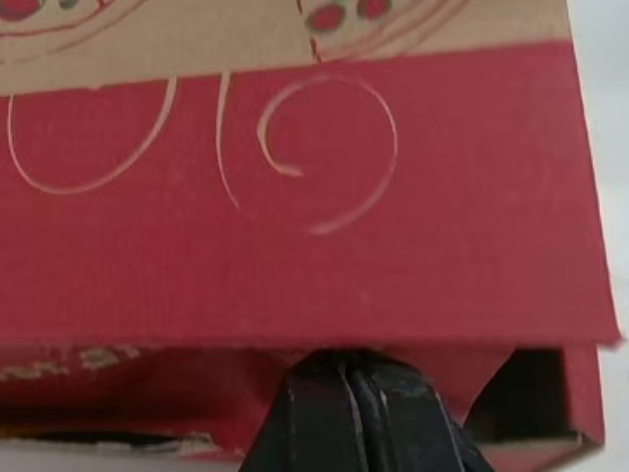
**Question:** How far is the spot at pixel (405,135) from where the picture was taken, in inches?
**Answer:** Looks like 3.9 inches.

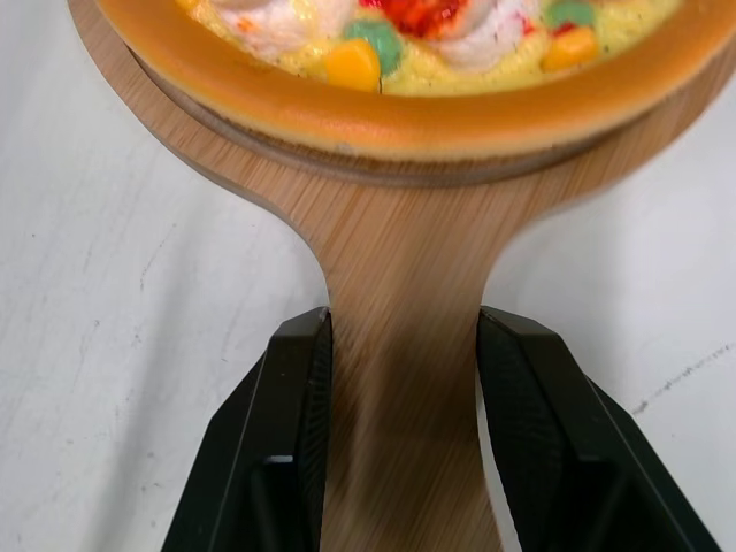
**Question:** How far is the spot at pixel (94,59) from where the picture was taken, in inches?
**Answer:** Looks like 4.4 inches.

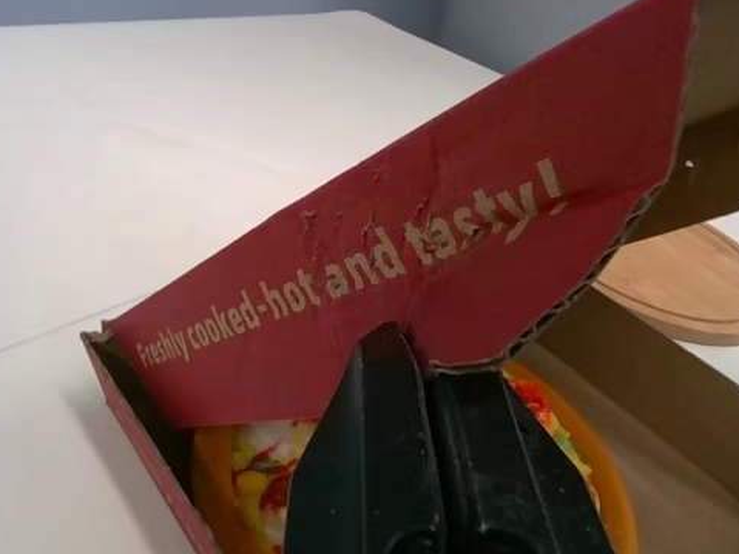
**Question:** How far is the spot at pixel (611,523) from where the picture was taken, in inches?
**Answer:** Looks like 8.8 inches.

